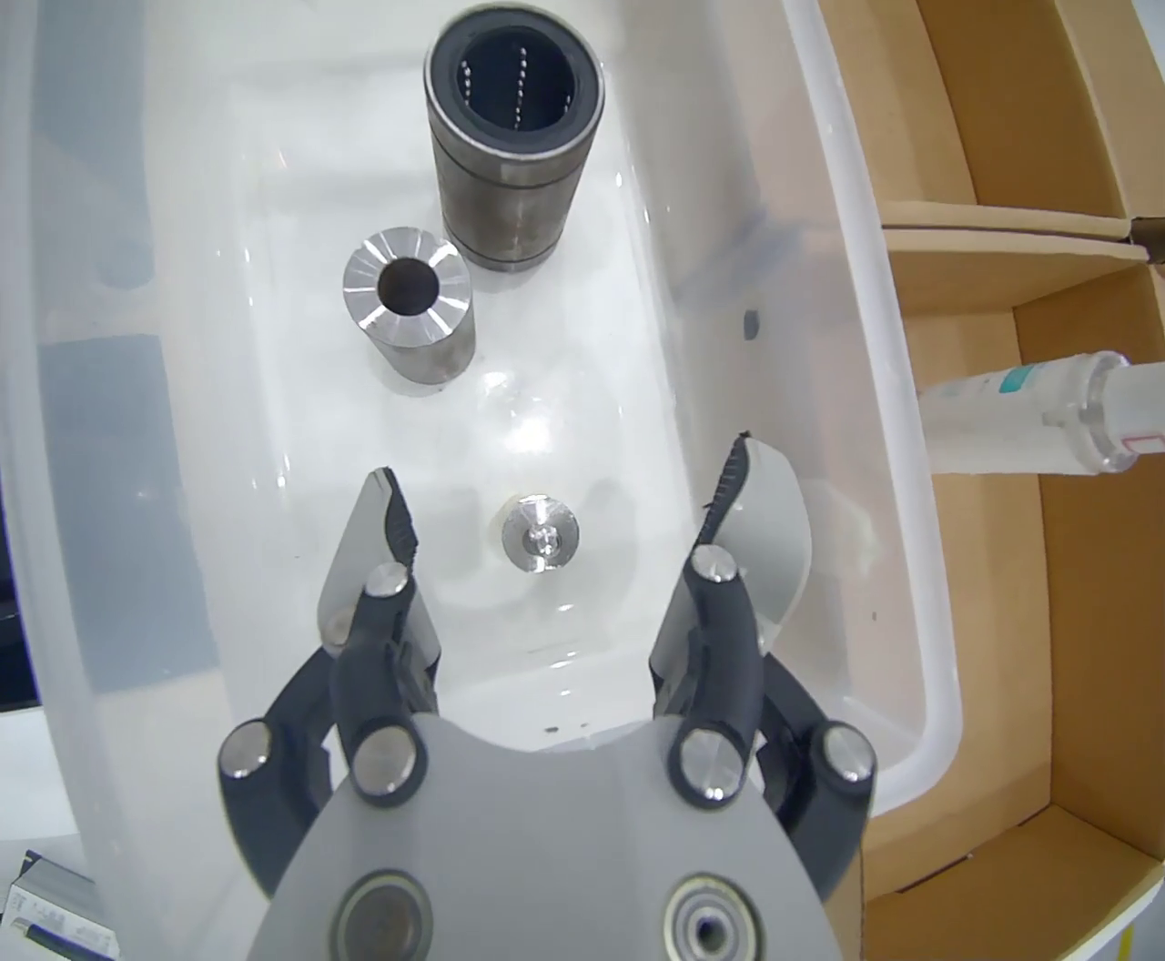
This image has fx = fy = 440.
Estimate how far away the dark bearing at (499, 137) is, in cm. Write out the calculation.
Physical size: about 4.8 cm
Endpoints: (433, 145), (597, 126)
Size in pixels = sqrt((597 - 433)^2 + (145 - 126)^2) = 165 px
Distance = focal length * physical size / size in pixels = 440 * 4.8 / 165 = 12.8 cm
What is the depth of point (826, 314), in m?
0.115
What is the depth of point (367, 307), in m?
0.127
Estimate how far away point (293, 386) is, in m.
0.170
